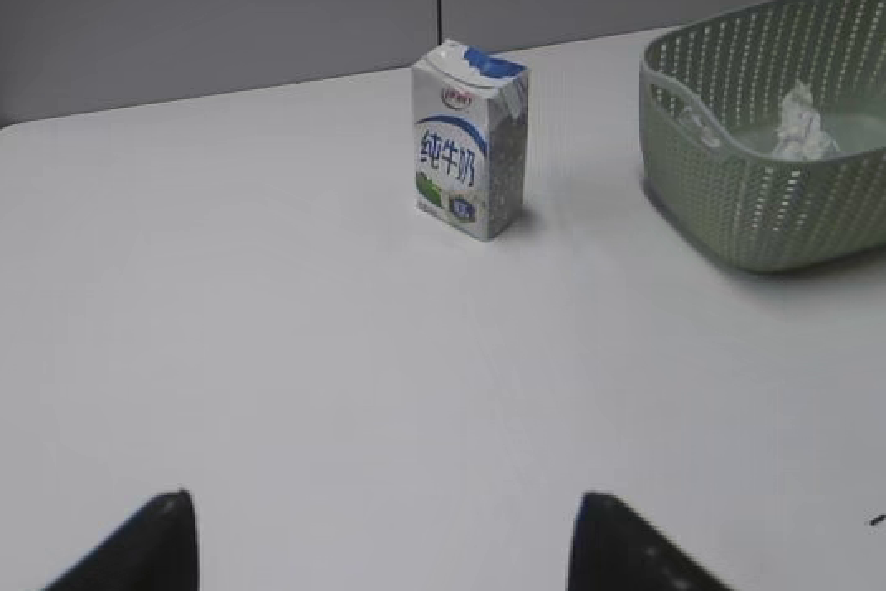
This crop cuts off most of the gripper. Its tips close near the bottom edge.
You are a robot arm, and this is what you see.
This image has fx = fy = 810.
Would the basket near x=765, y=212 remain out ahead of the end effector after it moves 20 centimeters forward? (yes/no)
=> Yes.
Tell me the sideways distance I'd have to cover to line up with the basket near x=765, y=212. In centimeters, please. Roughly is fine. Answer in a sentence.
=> The off-center distance of the basket near x=765, y=212 from the gripper centerline is 20 centimeters to the right.
